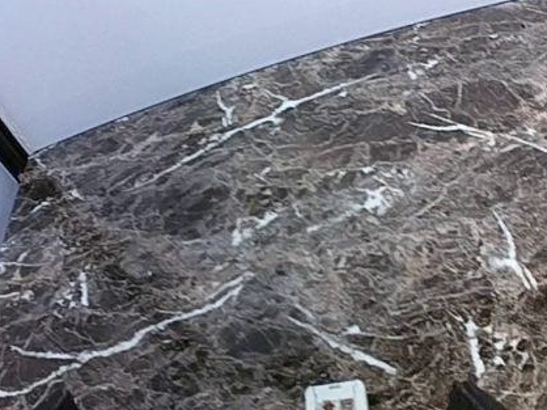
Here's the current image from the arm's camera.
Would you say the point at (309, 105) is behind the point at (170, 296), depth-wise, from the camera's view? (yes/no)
Yes
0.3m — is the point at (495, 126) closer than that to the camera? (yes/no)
No
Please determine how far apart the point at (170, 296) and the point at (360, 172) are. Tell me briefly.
0.189m or so.
